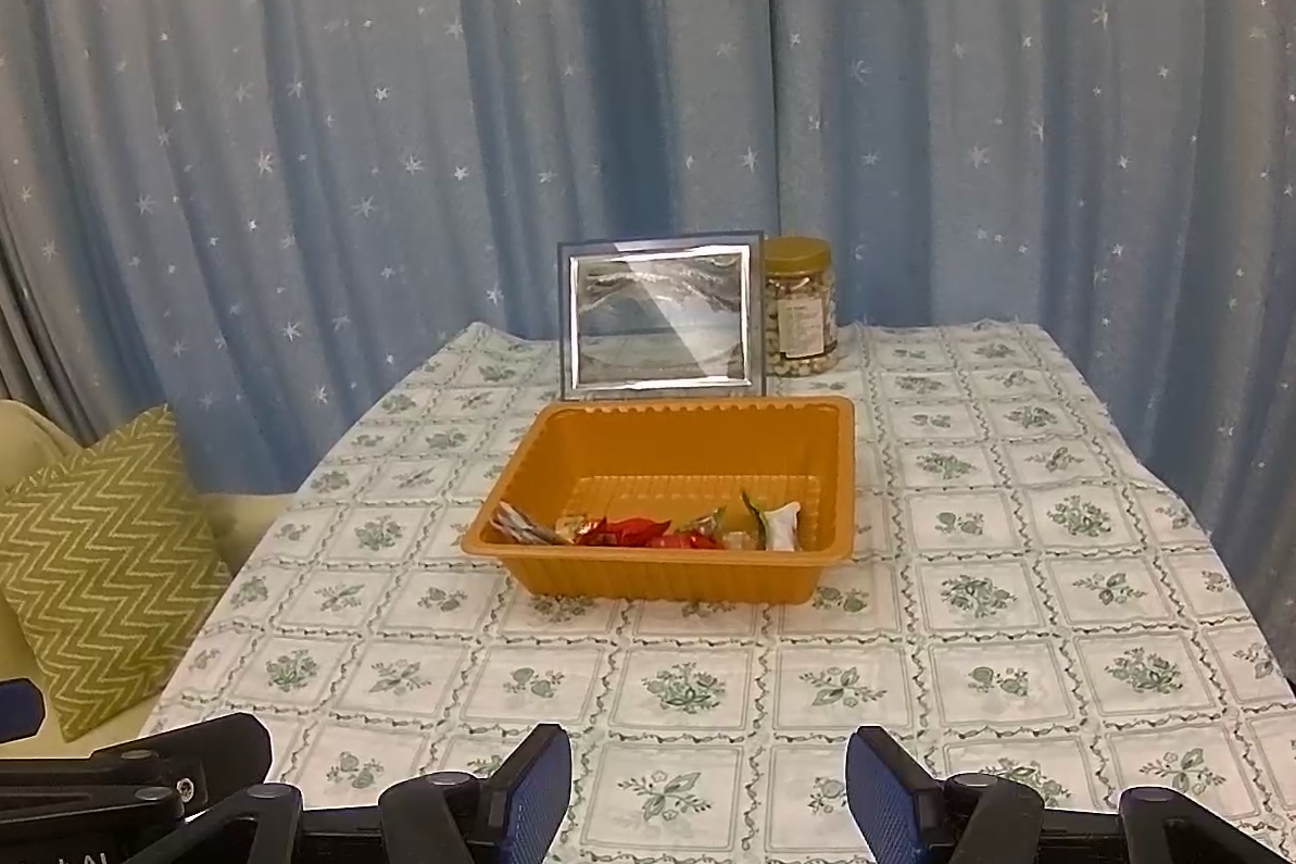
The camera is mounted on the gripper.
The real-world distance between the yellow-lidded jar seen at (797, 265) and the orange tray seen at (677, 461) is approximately 277mm.
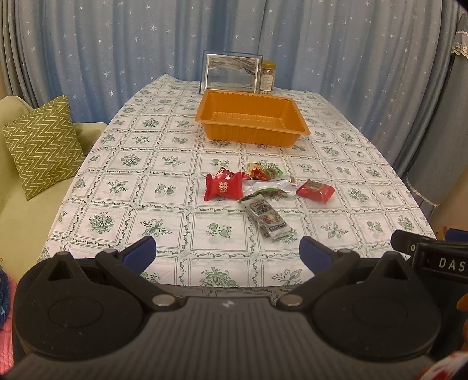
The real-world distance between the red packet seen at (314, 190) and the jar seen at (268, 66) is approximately 595mm.
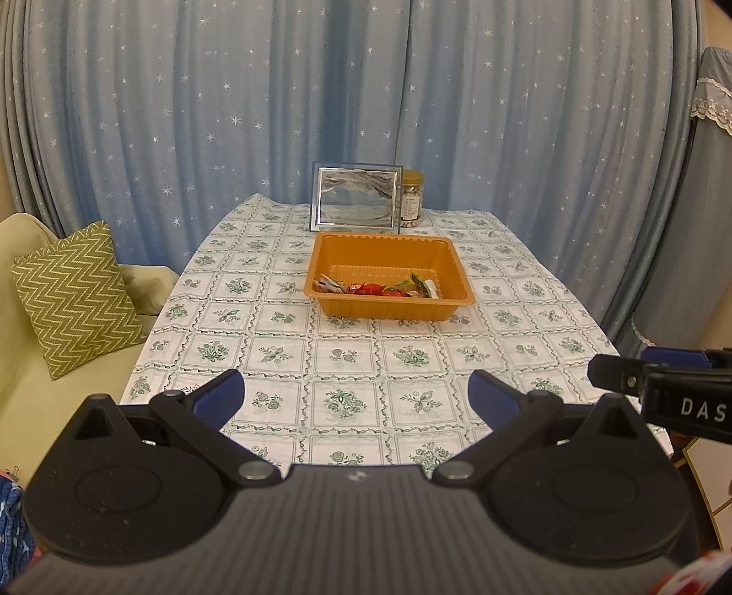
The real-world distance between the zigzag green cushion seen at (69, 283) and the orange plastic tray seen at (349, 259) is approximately 830mm.
